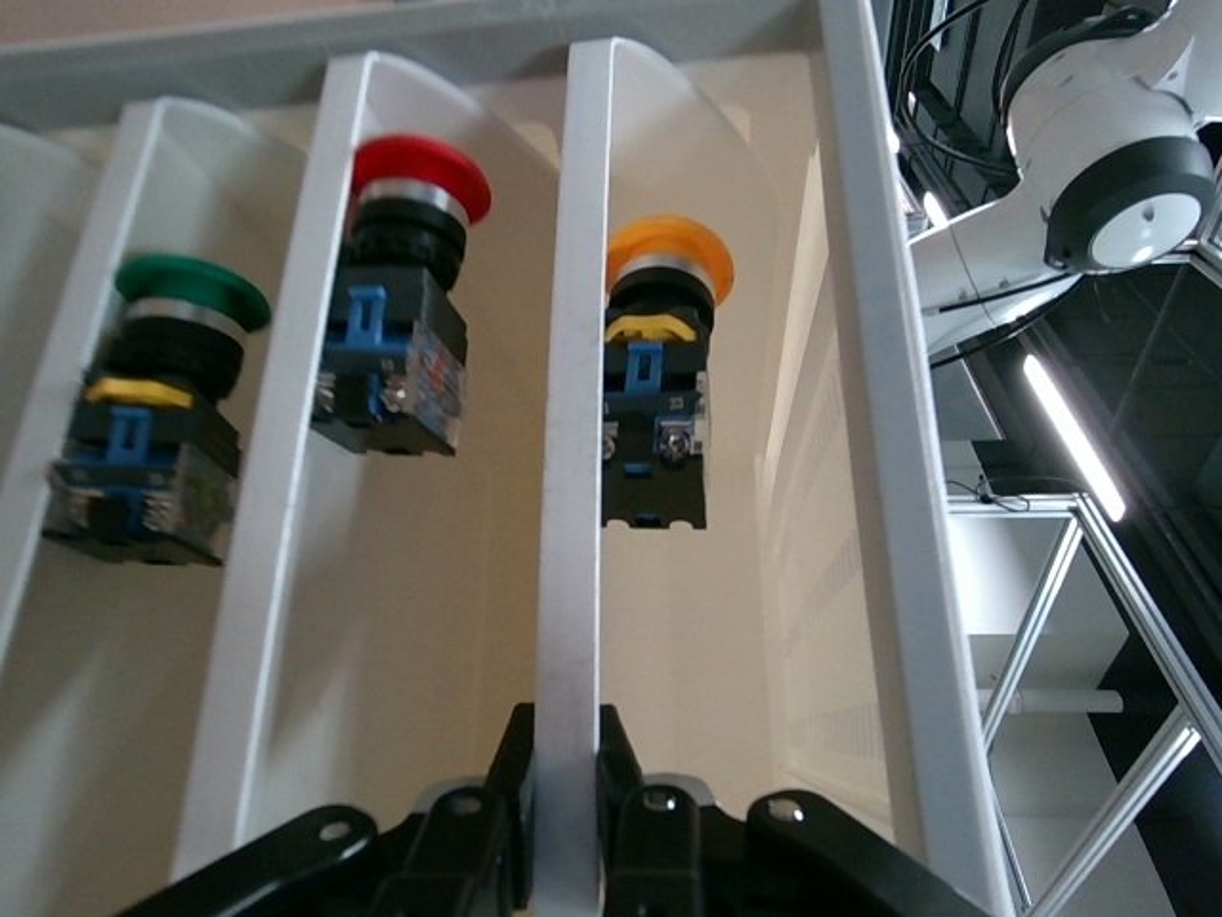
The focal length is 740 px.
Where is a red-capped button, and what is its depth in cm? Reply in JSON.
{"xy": [430, 161], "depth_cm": 18.4}
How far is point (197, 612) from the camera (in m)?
0.192
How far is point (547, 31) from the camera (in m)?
0.197
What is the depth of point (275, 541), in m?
0.150
